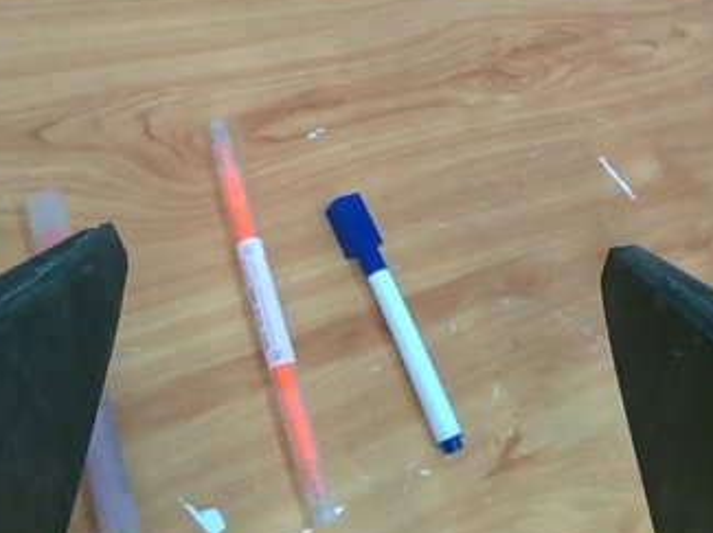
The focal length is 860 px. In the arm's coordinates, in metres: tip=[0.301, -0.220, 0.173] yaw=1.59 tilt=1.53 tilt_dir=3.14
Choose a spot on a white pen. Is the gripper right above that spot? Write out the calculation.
White pen: pixel (354, 224)
Spot straight below the gripper: (174, 491)
Offset right in the picture ≈ 0.052 m
Offset up in the picture ≈ 0.103 m
Picture right, in the arm's axes = (cos(yaw), sin(yaw)) = (cos(1.59), sin(1.59)) = (-0.019, 1.000)
Picture up, in the arm's axes = (-sin(yaw), cos(yaw)) = (-1.000, -0.019)
Move = offset right * picture right + offset up * picture up = 0.052 * (-0.019, 1.000) + 0.103 * (-1.000, -0.019) = (-0.104, 0.050) m
Target = tip + move = (0.301, -0.220) + (-0.104, 0.050) = (0.197, -0.170) m
Distance to move = sqrt((-0.104)^2 + 0.050^2) = 0.115 m
Lined up (within 0.02 m)? 0.115 >= 0.02, so no
